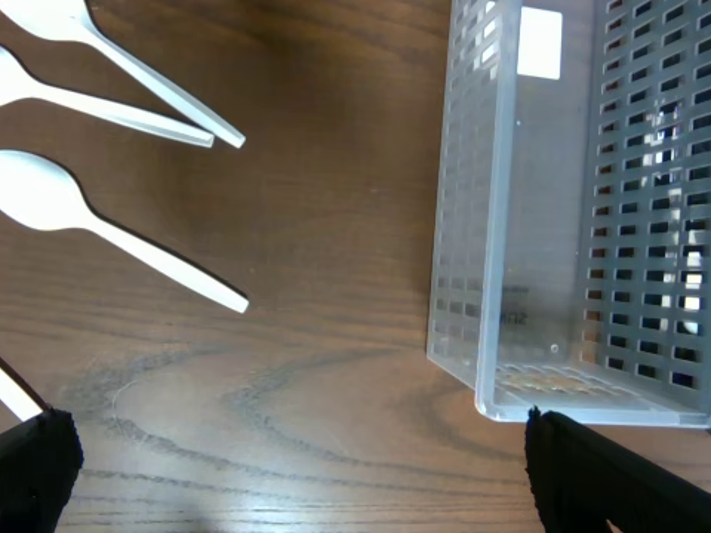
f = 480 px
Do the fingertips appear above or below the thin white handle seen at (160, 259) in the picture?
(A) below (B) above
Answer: A
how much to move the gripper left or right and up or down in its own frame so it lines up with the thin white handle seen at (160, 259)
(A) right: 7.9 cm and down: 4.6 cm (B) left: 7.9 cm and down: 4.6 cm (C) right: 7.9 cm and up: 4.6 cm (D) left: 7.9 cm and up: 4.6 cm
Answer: B
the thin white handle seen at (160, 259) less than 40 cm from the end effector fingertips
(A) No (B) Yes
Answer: B
